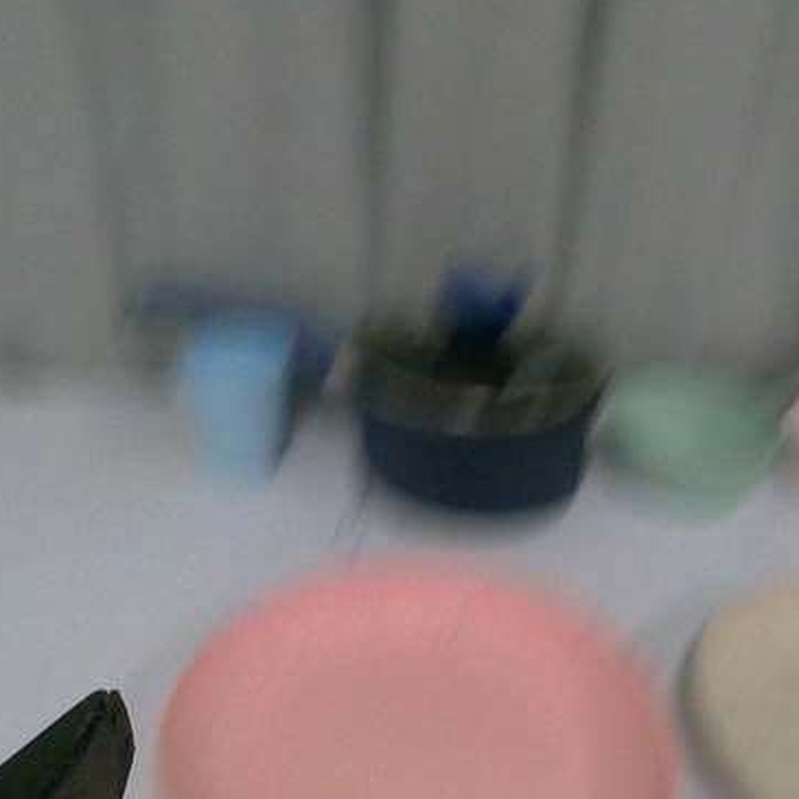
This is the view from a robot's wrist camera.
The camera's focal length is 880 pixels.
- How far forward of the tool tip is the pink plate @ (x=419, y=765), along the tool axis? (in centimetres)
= 18.6
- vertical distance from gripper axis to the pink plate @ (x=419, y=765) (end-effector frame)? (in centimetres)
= down 20.3
